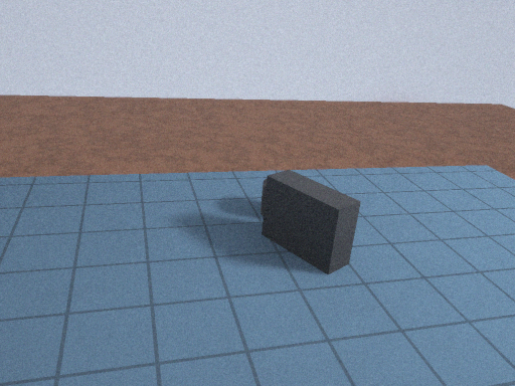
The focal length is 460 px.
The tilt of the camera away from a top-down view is 66 degrees.
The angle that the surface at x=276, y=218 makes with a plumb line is 0 degrees.
